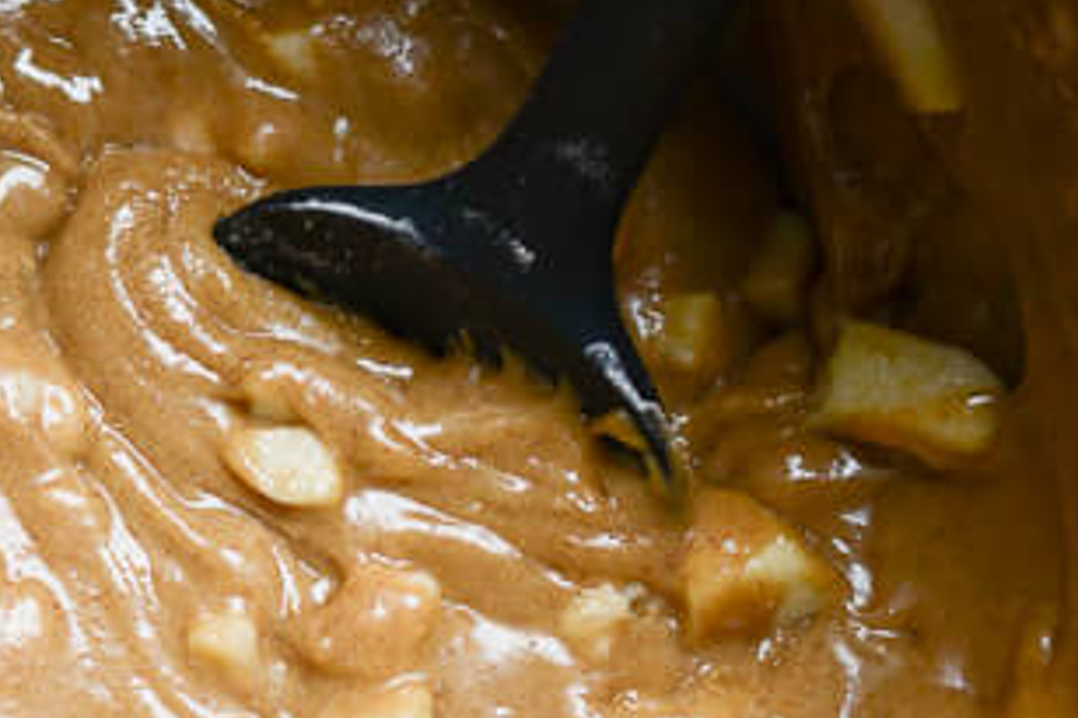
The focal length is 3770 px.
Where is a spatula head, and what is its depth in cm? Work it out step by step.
Pixel: (460, 288)
Edge pixels: (253, 197), (666, 415)
Apparent size = sqrt((666 - 253)^2 + (415 - 197)^2) = 467 px
True size: about 5.4 cm
Depth = focal length * true size / apparent size = 3770 * 5.4 / 467 = 43.6 cm
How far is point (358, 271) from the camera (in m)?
0.44
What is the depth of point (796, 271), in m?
0.45
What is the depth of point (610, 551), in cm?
44.5
